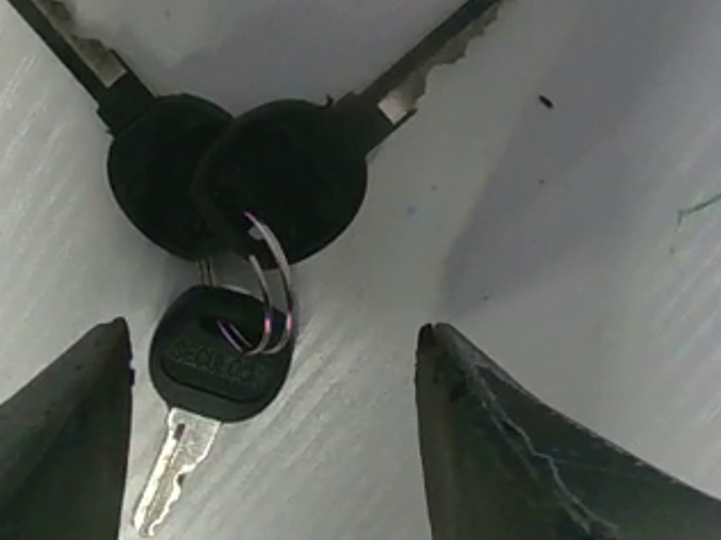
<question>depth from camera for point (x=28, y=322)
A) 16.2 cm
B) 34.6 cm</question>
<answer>A</answer>
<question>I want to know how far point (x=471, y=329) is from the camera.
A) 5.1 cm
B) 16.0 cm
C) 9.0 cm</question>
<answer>B</answer>
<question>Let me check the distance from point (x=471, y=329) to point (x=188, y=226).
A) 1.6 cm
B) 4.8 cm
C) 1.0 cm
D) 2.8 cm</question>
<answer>B</answer>
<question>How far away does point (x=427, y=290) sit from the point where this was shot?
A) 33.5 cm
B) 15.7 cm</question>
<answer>B</answer>
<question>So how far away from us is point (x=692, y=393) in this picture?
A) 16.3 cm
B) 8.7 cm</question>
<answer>A</answer>
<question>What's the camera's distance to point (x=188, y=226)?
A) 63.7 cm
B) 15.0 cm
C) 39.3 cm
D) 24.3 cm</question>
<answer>B</answer>
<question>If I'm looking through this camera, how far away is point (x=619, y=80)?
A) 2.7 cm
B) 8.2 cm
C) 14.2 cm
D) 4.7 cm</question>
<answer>C</answer>
